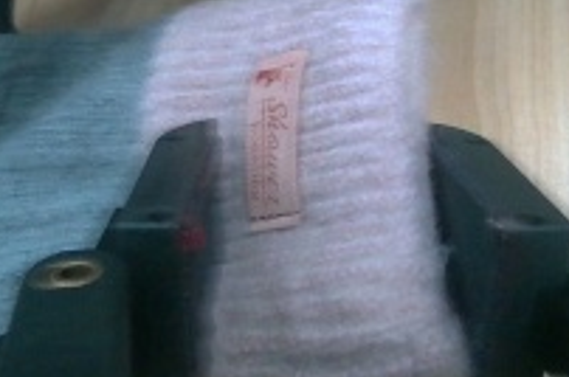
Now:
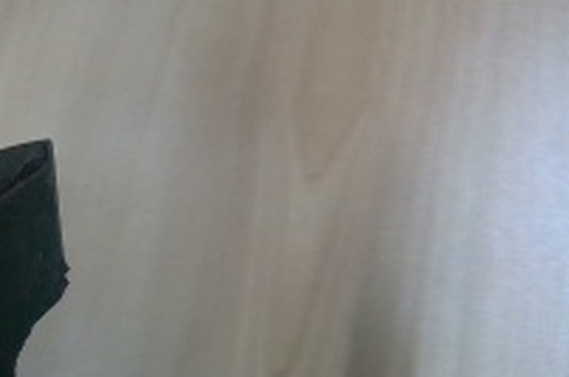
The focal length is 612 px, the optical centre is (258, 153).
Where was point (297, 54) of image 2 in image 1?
hidden
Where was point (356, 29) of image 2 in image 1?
hidden
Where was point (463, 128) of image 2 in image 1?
out of view
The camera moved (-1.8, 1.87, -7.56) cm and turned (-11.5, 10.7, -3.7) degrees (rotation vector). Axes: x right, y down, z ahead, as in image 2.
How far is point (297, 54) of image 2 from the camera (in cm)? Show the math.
In image 1: hidden, so can't triangulate
Depth ≈ 20.0 cm
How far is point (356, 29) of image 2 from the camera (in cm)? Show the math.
In image 1: hidden, so can't triangulate
Depth ≈ 20.1 cm
